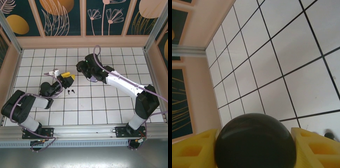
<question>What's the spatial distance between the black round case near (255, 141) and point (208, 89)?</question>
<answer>approx. 67.1 centimetres</answer>
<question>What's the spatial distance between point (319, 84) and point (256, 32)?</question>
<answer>approx. 22.3 centimetres</answer>
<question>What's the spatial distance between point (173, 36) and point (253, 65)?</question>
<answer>approx. 41.8 centimetres</answer>
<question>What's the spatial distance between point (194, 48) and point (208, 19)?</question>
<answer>approx. 21.4 centimetres</answer>
